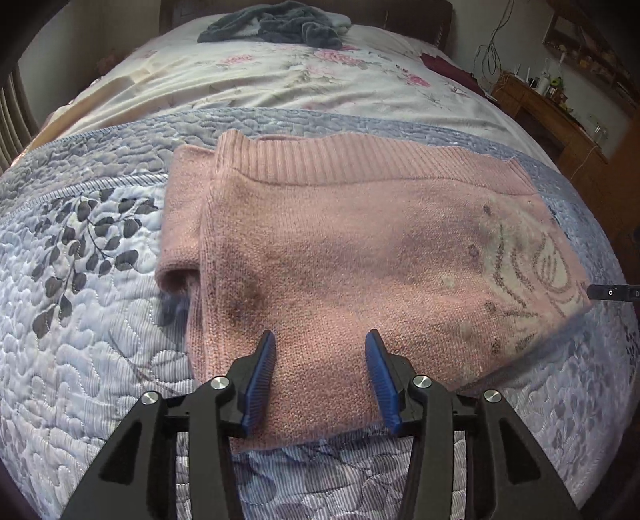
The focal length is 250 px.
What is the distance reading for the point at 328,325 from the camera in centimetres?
13.7

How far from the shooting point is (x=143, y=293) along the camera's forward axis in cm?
13.4

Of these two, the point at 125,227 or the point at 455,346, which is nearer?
the point at 455,346

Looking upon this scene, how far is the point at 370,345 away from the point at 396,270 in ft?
0.255

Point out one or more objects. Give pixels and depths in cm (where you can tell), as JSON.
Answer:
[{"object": "blue-grey quilted bedspread", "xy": [80, 360]}, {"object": "floral sheet", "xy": [279, 80], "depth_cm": 37.3}, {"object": "dark grey garment", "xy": [272, 24]}, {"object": "tucked sleeve", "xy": [180, 232], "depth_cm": 14.2}, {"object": "wooden side table", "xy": [560, 116]}]

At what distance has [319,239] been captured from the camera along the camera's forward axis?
0.559 ft

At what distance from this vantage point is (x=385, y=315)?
0.147 metres

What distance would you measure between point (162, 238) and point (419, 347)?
0.597 feet

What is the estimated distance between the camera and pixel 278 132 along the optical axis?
0.274 metres

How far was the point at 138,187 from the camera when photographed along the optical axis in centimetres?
18.5

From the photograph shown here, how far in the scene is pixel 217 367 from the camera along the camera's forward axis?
0.340ft

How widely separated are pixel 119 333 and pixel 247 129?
27.0 cm

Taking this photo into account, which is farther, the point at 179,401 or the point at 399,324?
the point at 399,324

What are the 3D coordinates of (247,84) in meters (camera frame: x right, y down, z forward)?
(-0.135, -0.353, 0.346)

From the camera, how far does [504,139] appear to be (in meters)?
0.432

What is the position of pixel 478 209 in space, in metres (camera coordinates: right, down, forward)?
(0.157, -0.062, 0.201)

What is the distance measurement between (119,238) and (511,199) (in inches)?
17.17

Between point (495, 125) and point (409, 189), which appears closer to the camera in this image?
point (409, 189)
